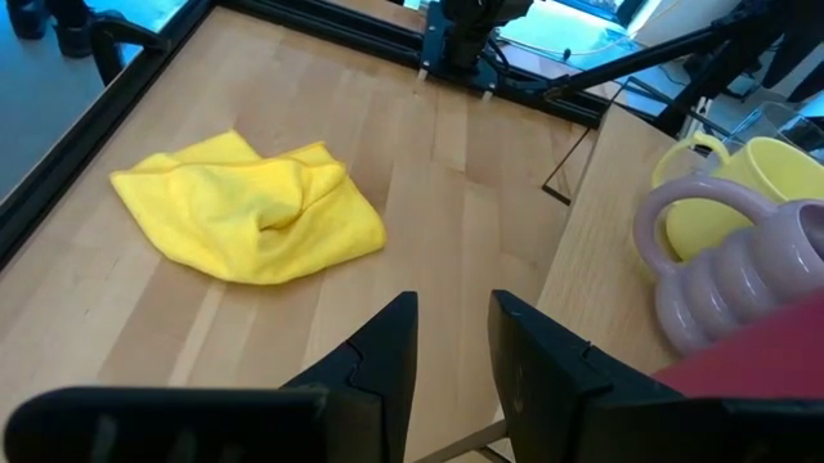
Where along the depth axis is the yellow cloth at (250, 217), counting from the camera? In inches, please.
About 13.7 inches

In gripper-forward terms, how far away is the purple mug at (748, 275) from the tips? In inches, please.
About 4.6 inches

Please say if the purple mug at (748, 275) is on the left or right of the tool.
Right

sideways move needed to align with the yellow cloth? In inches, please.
Left: 5.9 inches

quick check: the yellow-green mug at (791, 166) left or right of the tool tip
Right

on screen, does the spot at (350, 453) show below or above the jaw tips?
Below

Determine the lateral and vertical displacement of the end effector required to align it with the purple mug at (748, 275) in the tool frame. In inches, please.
Right: 7.1 inches and down: 1.8 inches

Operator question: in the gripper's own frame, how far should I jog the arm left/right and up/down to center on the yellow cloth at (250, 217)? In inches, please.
Left: 5.9 inches and down: 2.0 inches

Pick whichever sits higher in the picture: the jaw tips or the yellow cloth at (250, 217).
The yellow cloth at (250, 217)

